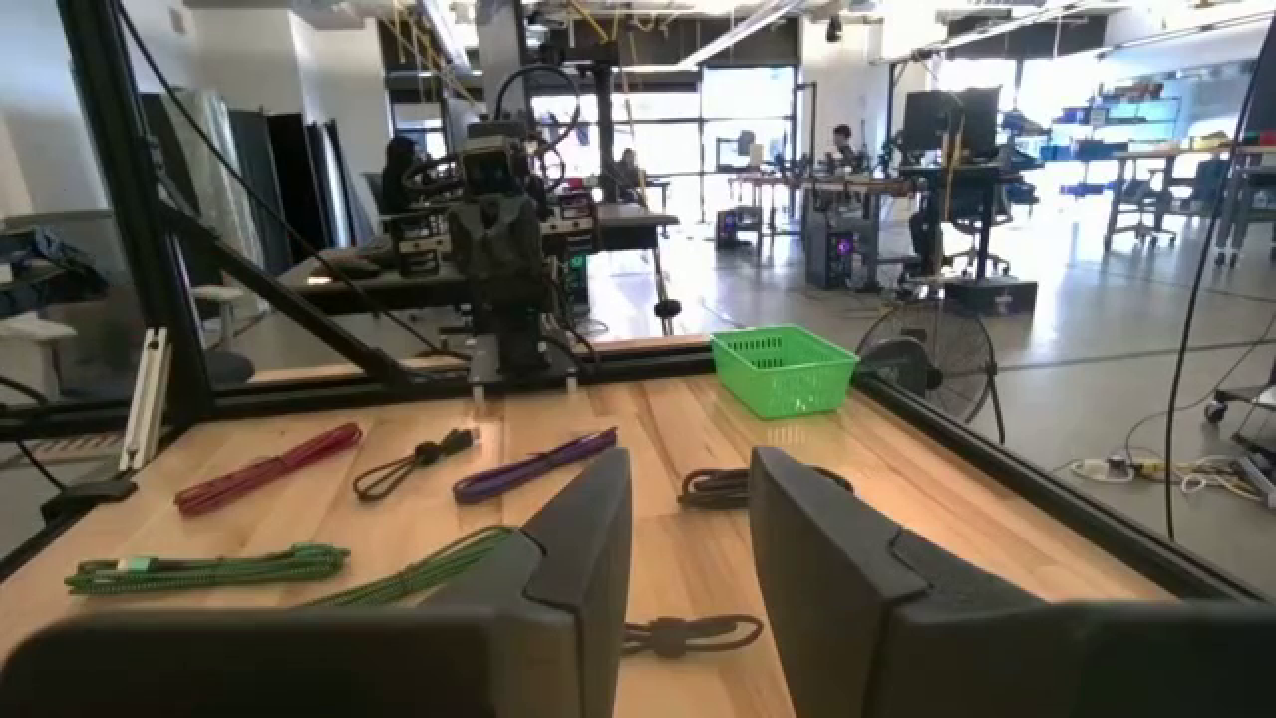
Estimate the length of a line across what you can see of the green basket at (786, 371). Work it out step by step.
True size ≈ 15.4 cm
Opposite edges: (719, 379), (858, 362)
Size in pixels = √((858 - 719)² + (379 - 362)²) = 140 px
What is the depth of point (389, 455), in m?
0.604
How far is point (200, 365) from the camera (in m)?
0.696
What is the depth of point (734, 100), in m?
4.922
